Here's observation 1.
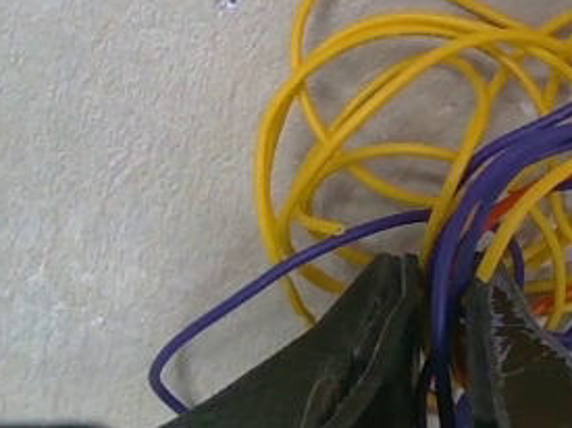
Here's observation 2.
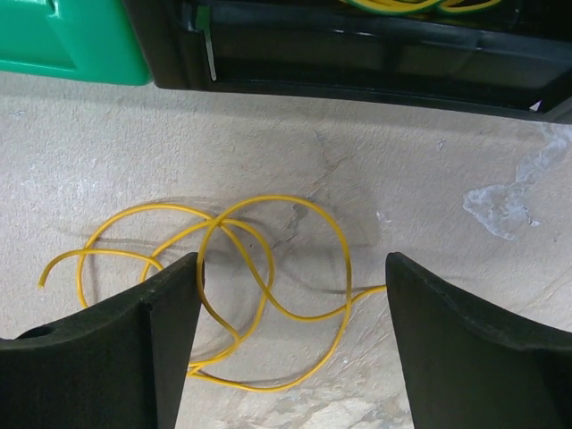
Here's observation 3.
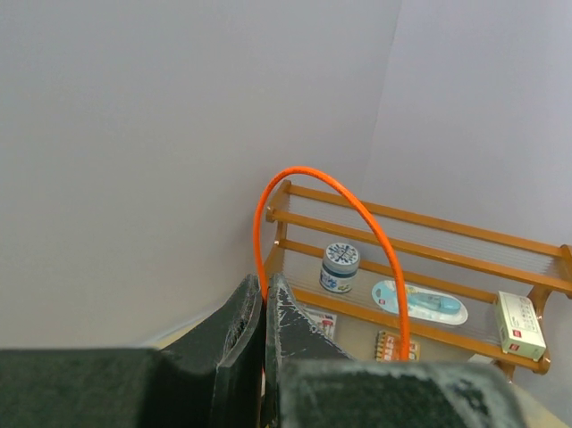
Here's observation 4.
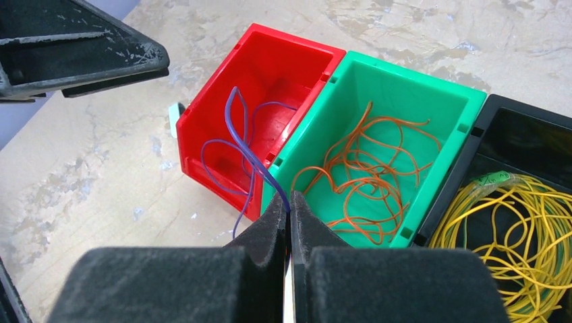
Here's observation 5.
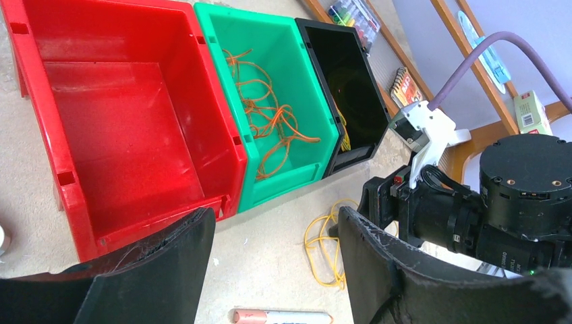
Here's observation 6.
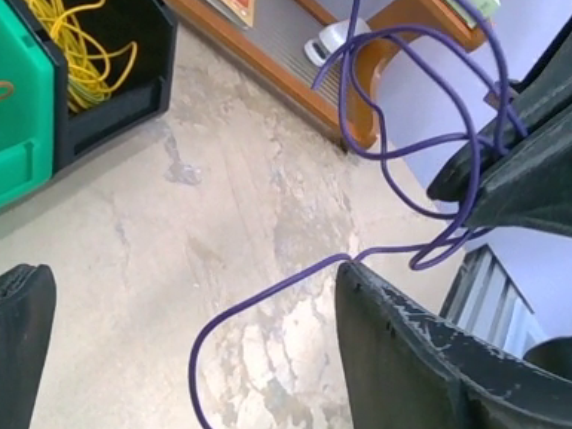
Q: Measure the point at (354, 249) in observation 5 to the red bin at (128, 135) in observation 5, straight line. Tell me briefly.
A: I'd say 229 mm.
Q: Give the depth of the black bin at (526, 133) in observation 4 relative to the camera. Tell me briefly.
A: It's 217 mm away.
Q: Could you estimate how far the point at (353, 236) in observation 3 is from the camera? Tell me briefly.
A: The depth is 617 mm.
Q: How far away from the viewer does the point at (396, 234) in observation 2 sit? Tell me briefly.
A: Roughly 158 mm from the viewpoint.
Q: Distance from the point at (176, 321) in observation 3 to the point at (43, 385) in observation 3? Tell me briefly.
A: Just about 804 mm.
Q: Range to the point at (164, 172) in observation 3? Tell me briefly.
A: The depth is 582 mm.
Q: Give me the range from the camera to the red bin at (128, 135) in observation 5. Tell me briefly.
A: It's roughly 255 mm from the lens.
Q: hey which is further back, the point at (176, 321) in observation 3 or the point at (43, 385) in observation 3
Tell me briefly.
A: The point at (176, 321) in observation 3 is more distant.
